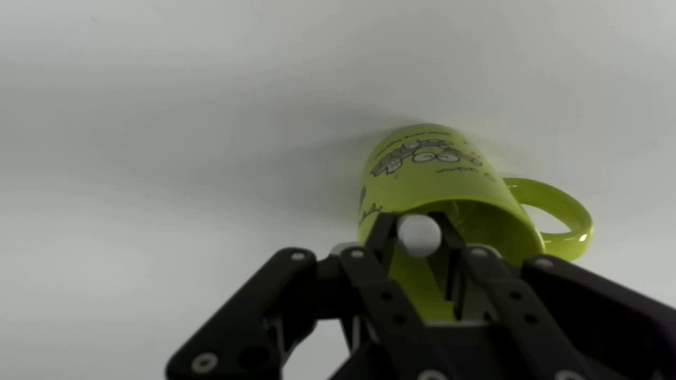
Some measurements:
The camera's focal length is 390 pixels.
narrower than 1.4 in, the marker?
Answer:
yes
